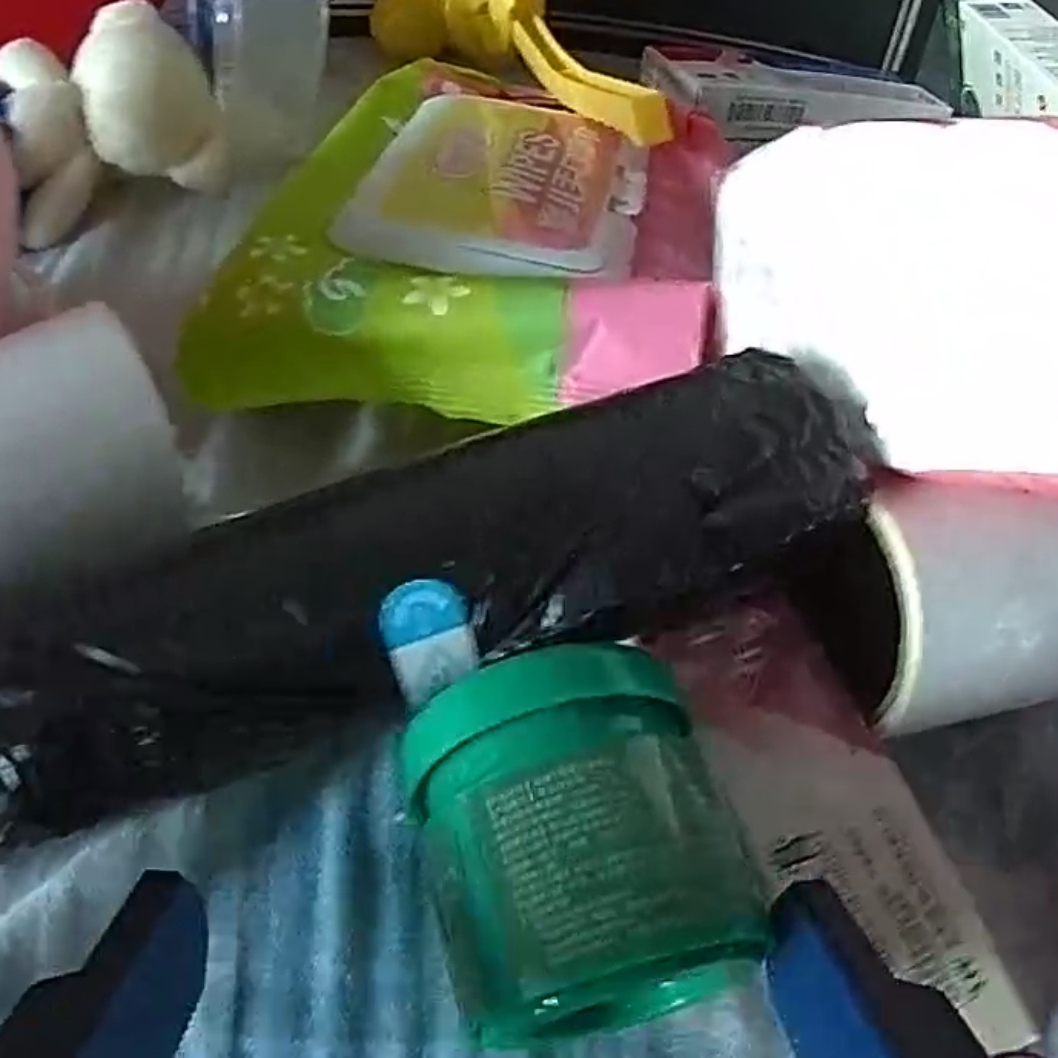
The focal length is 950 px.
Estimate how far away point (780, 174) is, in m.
0.137
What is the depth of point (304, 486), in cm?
18.0
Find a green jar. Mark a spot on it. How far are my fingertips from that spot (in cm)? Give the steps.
Where the fingertips would meet: pixel (475, 886), depth ≈ 13.1 cm
Green jar: pixel (581, 833), depth ≈ 10.8 cm
Forward = object depth - fingertip depth = 10.8 - 13.1 = -2.3 cm
Right of the fingertips ≈ 1.2 cm
Down from the fingertips ≈ -1.2 cm
Total distance = √(forward² + right² + down²) = √((-2.3)² + 1.2² + (-1.2)²) = 2.9 cm
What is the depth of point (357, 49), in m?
0.324
